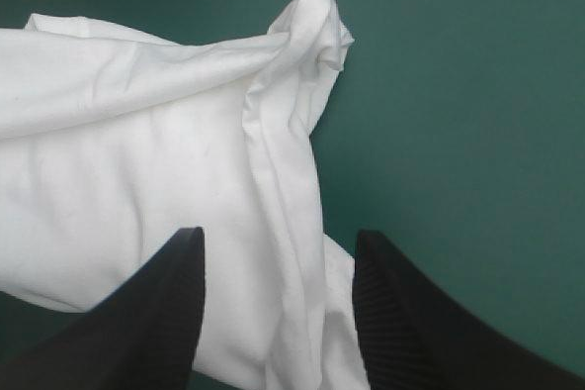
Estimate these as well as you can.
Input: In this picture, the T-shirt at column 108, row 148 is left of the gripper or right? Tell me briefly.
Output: Confirmed: left.
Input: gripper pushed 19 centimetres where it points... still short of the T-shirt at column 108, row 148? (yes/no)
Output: No.
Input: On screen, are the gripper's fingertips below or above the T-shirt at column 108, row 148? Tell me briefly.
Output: In the picture, the gripper's fingertips are below the T-shirt at column 108, row 148.
